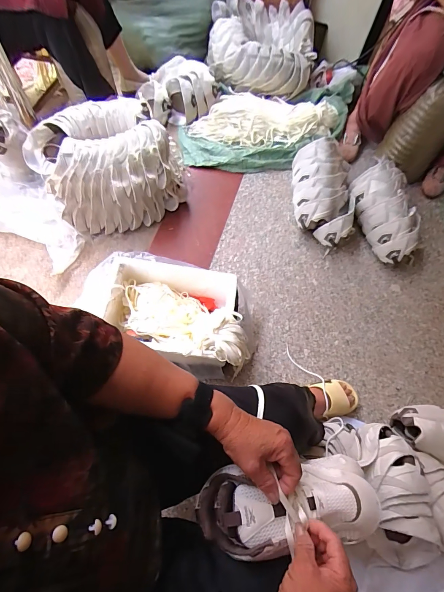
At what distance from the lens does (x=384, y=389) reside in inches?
35.35

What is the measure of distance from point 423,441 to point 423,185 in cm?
100.9

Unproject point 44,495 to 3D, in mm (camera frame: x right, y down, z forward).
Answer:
(-125, 142, 191)

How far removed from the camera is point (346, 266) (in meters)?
1.125

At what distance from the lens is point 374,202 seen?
3.703 feet

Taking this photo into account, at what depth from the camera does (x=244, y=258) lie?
3.662 ft

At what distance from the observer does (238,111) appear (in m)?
1.429

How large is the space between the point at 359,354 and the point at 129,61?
5.465ft

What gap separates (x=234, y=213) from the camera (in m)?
1.216

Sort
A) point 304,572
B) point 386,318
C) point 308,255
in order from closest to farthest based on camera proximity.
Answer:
point 304,572
point 386,318
point 308,255

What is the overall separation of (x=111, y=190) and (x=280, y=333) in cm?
69.9

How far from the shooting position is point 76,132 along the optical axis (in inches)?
44.86

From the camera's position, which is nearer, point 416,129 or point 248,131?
point 416,129

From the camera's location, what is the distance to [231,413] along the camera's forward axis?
0.352 m

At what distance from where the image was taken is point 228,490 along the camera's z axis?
1.194 ft

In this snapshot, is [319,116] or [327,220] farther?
[319,116]

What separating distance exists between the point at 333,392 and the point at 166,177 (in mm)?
825

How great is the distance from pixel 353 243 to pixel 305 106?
0.584 metres

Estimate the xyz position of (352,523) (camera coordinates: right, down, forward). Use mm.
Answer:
(162, 283, 334)

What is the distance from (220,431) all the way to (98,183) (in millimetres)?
936

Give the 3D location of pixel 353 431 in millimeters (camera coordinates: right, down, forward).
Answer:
(331, 351, 731)

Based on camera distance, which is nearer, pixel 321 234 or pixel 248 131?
pixel 321 234

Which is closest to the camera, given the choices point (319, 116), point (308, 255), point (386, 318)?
point (386, 318)
